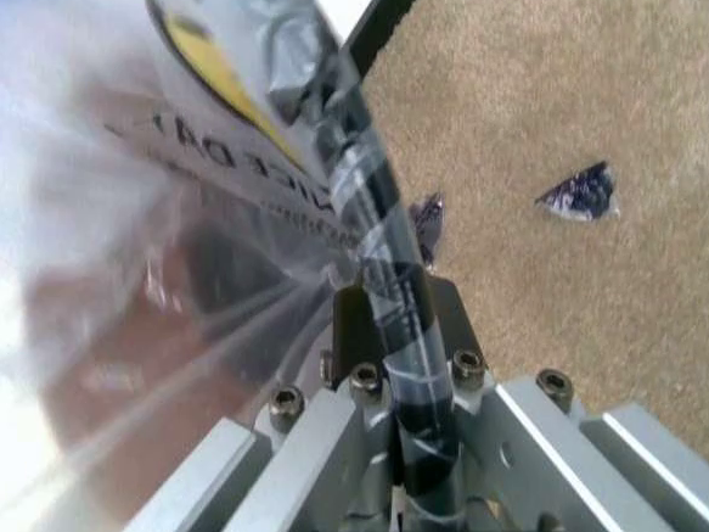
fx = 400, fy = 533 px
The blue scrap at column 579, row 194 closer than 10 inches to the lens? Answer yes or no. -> No
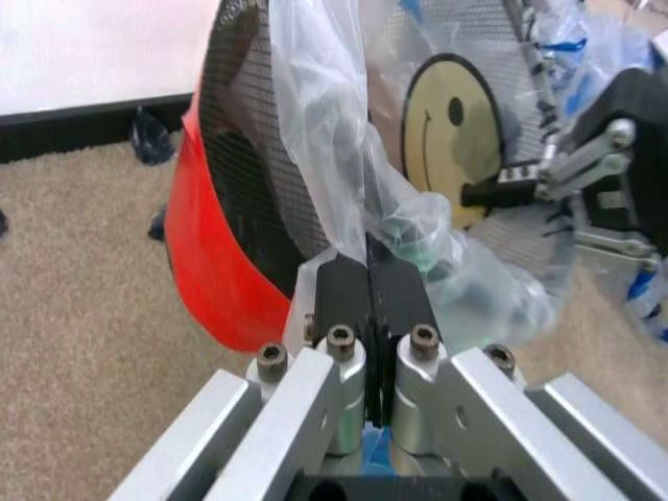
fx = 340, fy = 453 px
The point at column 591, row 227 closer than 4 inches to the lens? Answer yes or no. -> No
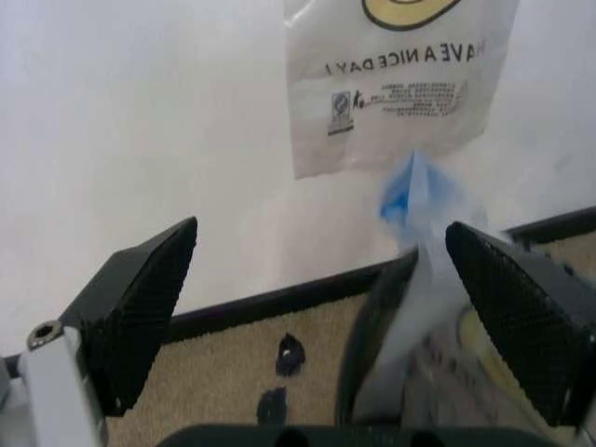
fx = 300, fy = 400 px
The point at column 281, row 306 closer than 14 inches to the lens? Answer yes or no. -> No
